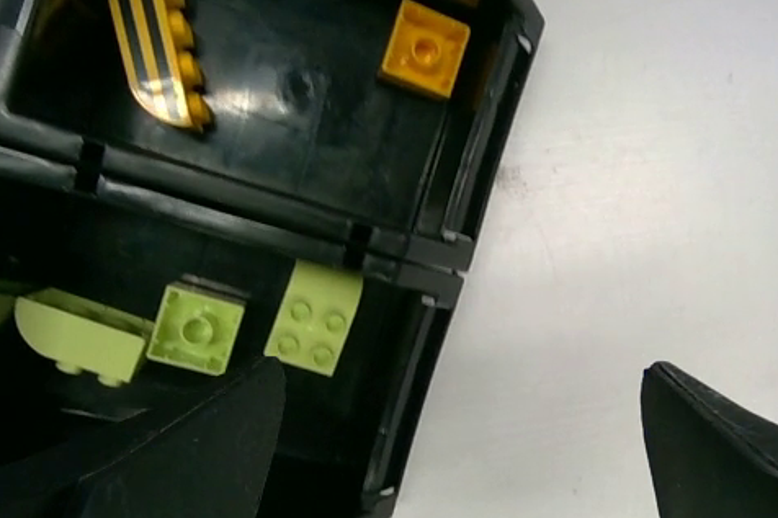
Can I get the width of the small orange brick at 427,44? 3.1 centimetres
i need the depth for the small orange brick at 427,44 27.8 centimetres
